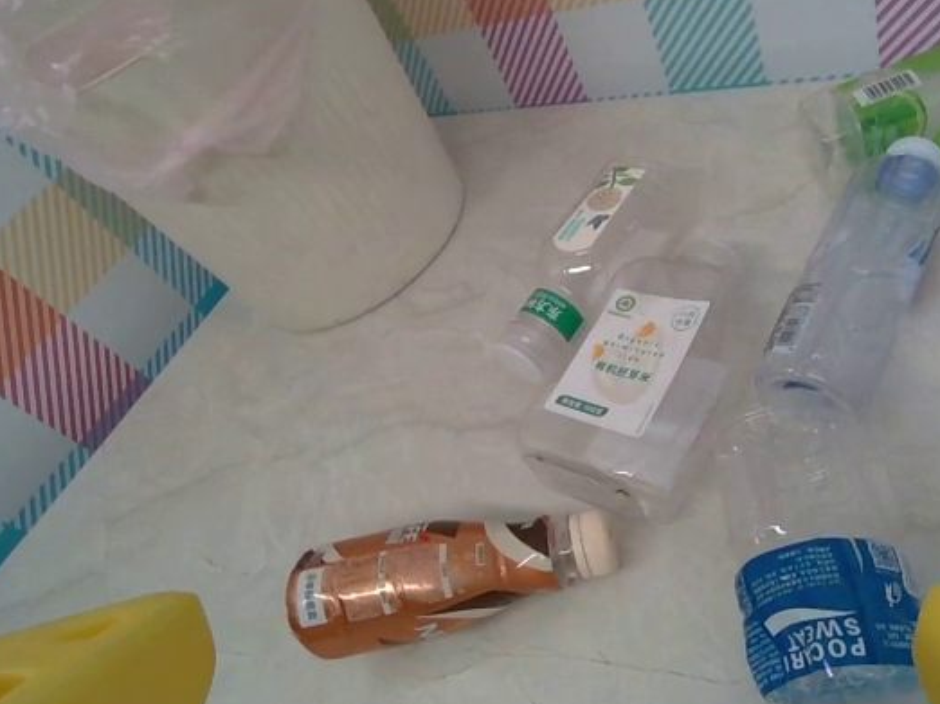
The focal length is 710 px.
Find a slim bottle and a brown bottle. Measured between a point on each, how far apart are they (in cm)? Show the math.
Slim bottle: pixel (865, 276), depth: about 35.1 cm
Brown bottle: pixel (434, 575), depth: about 33.9 cm
Gap in the image plane: about 25.7 cm
Depth gap = 35.1 - 33.9 = 1.2 cm
Distance = sqrt(gap in the image plane^2 + depth gap^2) = sqrt(25.7^2 + 1.2^2) = 25.7 cm
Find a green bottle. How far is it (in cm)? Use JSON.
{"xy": [937, 105], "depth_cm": 39.9}
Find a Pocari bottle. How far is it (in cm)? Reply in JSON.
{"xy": [820, 616], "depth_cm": 24.7}
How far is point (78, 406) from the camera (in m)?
0.674
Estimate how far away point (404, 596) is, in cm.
33.7
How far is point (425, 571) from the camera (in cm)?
33.9
